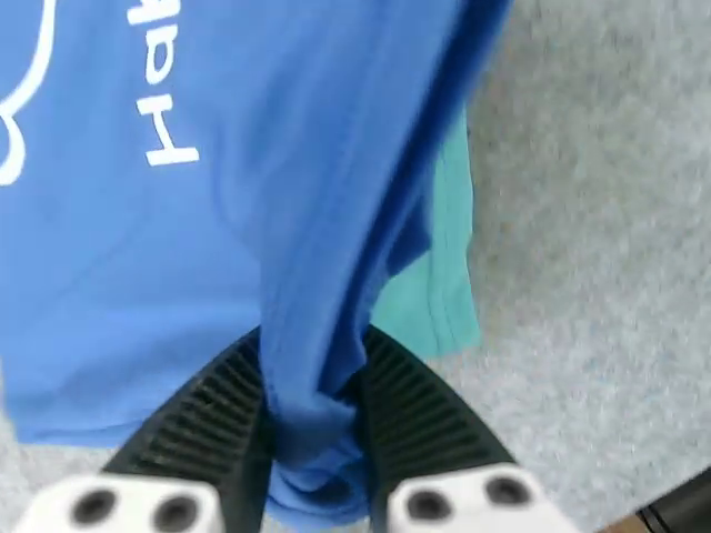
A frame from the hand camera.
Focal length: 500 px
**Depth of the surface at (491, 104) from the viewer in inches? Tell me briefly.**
Around 8.7 inches.

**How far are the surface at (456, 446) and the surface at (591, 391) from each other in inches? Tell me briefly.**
roughly 7.9 inches

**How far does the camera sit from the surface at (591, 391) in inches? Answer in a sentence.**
I'd estimate 10.1 inches.

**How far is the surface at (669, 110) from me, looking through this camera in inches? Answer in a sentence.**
I'd estimate 8.6 inches.

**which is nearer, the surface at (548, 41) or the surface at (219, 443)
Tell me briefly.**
Looks like the surface at (219, 443).

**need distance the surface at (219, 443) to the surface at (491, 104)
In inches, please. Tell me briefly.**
7.3 inches

